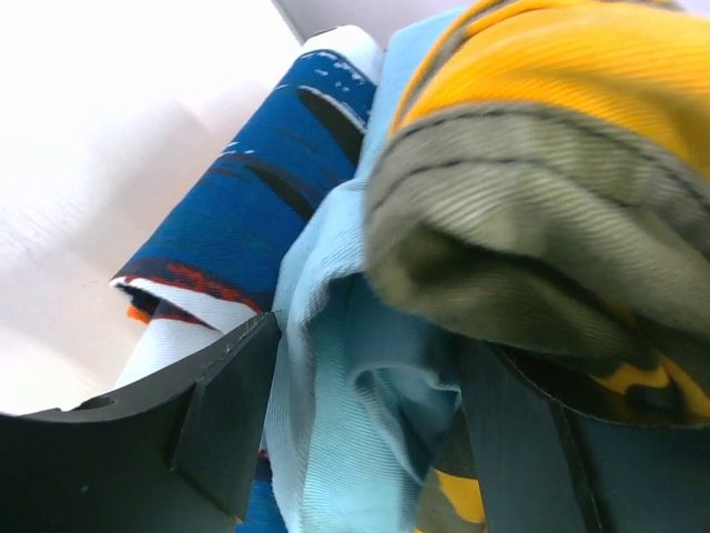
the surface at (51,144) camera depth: 23.2cm.
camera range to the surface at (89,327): 23.7cm.
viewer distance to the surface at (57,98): 23.6cm.
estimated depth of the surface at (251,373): 11.8cm.
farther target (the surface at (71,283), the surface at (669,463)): The surface at (71,283).
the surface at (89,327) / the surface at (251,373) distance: 16.9cm.
